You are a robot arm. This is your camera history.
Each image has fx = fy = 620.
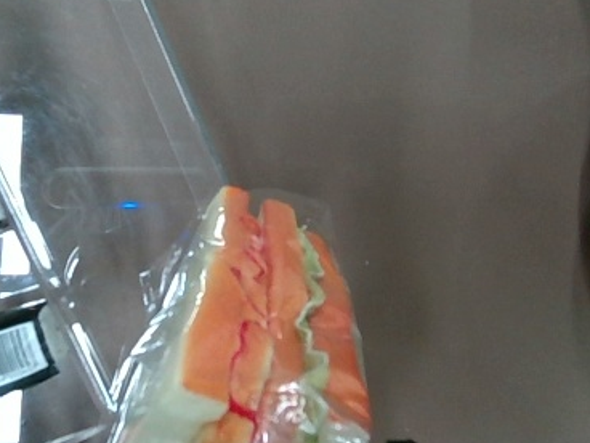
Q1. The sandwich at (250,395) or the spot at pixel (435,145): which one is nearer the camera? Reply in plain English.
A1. The sandwich at (250,395), by the look of it.

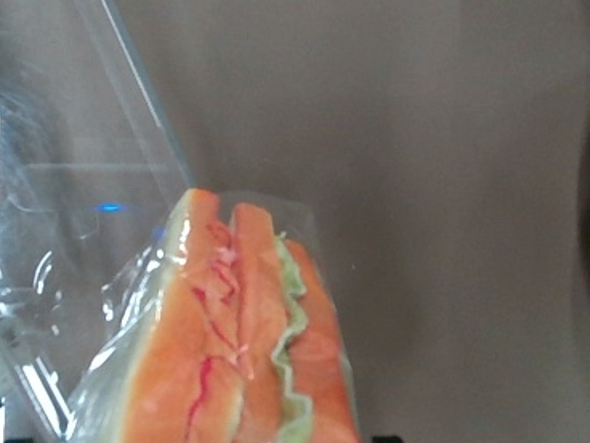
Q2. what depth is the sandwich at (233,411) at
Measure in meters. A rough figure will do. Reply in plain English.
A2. It's about 0.11 metres away.

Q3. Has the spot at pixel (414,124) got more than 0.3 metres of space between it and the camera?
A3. yes

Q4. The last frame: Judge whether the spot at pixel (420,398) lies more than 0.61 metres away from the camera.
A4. no

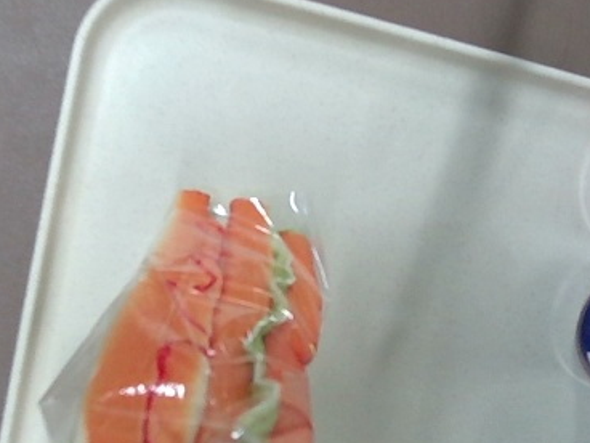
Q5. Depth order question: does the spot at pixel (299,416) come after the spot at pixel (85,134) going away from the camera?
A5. no

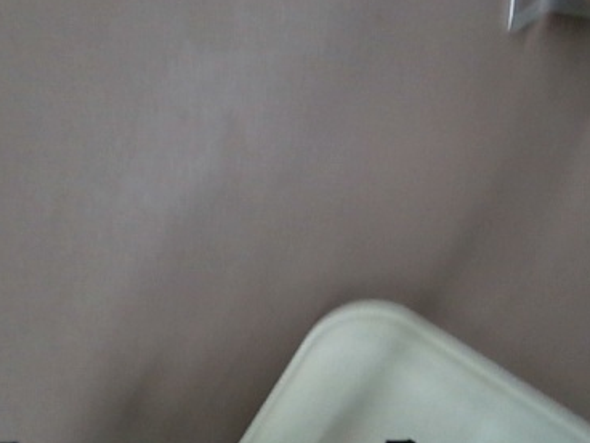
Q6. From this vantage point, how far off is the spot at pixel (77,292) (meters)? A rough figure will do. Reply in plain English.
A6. It's 0.27 metres away.

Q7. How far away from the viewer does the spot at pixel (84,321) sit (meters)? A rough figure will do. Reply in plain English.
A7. Close to 0.27 metres.

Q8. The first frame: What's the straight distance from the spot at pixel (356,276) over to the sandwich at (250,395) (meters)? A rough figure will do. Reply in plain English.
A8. About 0.27 metres apart.

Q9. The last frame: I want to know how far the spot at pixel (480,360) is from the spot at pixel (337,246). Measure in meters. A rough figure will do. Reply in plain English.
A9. My estimate is 0.08 metres.

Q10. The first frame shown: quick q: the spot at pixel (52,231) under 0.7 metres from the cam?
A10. yes

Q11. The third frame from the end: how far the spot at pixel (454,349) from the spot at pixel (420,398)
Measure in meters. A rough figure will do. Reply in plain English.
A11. It's about 0.04 metres.

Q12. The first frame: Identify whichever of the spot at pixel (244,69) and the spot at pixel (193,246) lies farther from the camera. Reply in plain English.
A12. That's the spot at pixel (244,69).

